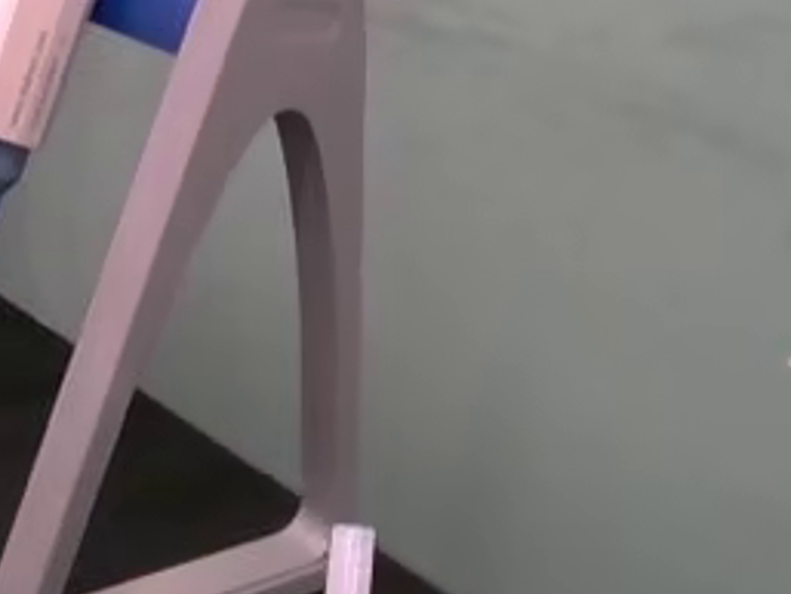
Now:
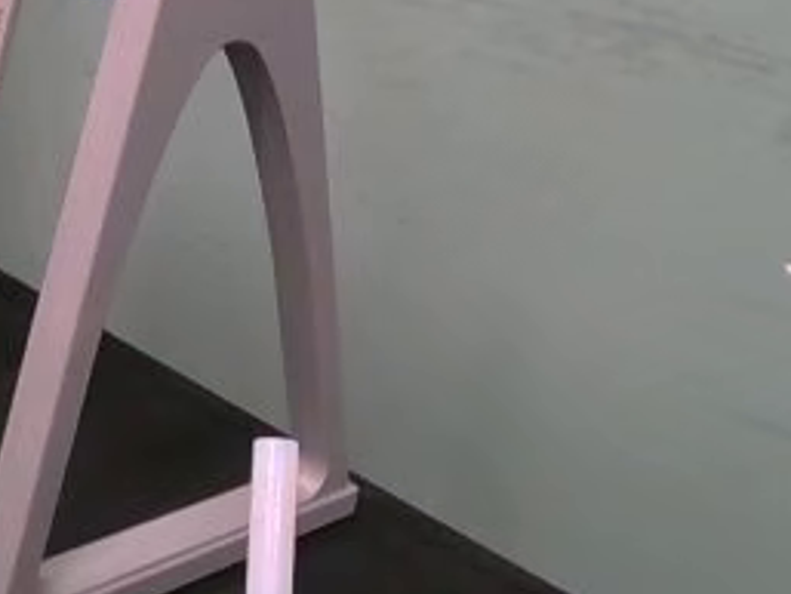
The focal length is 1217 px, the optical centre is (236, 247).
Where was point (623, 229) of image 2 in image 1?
[630, 308]
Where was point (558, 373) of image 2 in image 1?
[555, 445]
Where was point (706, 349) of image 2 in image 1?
[705, 432]
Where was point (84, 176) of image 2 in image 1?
[131, 231]
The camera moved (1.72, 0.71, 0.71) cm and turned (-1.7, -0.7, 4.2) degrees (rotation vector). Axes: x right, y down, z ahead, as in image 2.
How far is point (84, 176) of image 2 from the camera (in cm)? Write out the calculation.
In image 1: (131, 231)
Lens distortion: small
With the camera's turn undone = (131, 231) rotated by (1.7, 0.7, -4.2) degrees = (144, 202)
Disparity in x = 144 - 84 = 60 px
Pixels from centre = 144 - 236 = -92 px
Depth = (focal length * move right - pixels from centre * move ahead) / disparity = (1217 * 1.72 - (-92) * 0.71) / 60 = (2093.24 - (-65.32)) / 60 = 2158.56 / 60 = 36.0 cm
